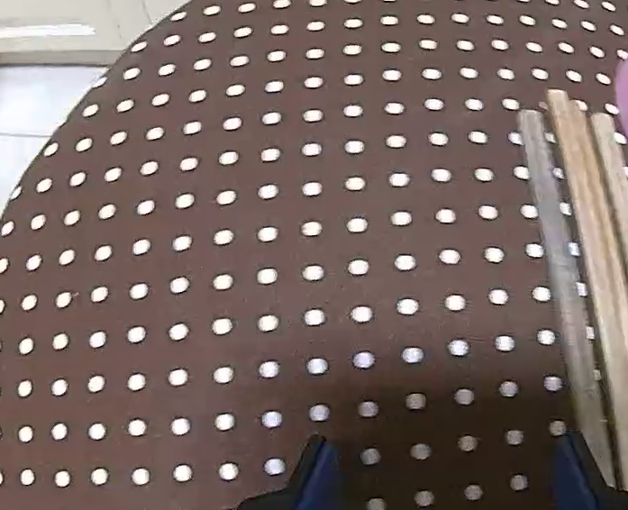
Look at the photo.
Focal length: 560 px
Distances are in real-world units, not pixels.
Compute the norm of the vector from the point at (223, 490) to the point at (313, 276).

The segment joining the point at (223, 490) and the point at (313, 276) has a length of 0.06 m.

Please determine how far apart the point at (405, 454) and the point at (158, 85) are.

distance from the point at (405, 454) to the point at (158, 85) is roughly 0.13 m

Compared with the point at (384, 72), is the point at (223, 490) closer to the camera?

Yes.

